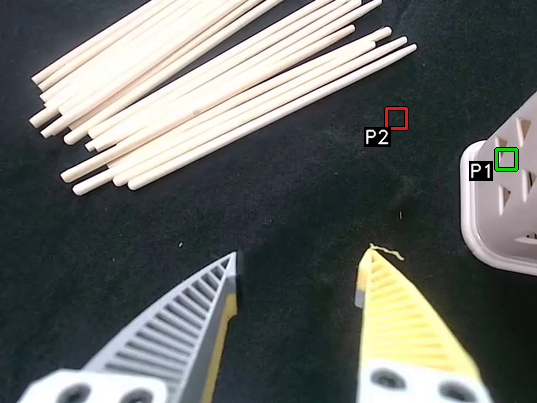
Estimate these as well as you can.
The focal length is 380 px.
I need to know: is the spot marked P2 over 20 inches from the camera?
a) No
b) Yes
a) No
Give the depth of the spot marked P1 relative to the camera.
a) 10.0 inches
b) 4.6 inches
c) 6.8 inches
c) 6.8 inches
